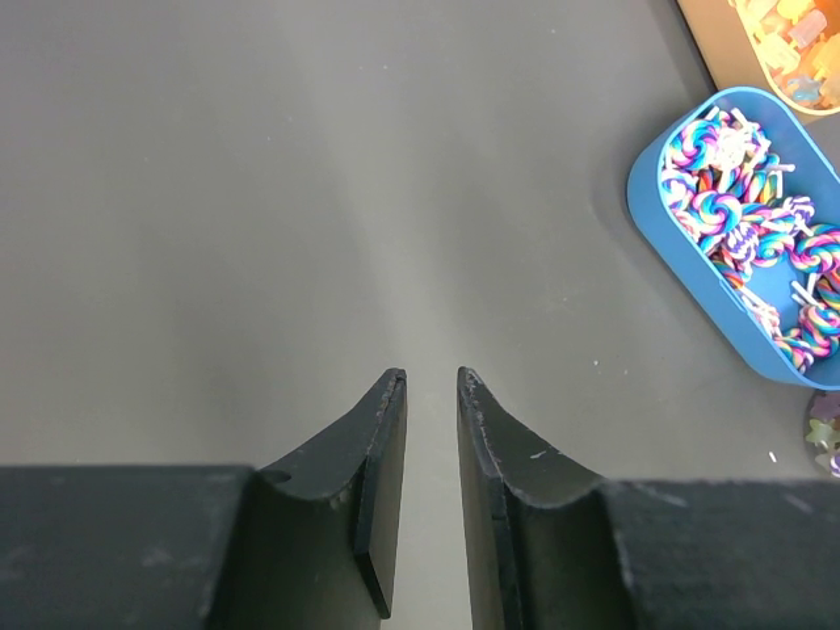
Q1. Project the fingertip-to-blue tray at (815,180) vector onto the approach axis: how long is it in cm? Just the number.
A1. 19

Q2. how far left-right is the blue tray relative to the hand
(Unit: cm) Just the number. Positive means right.
A2. 24

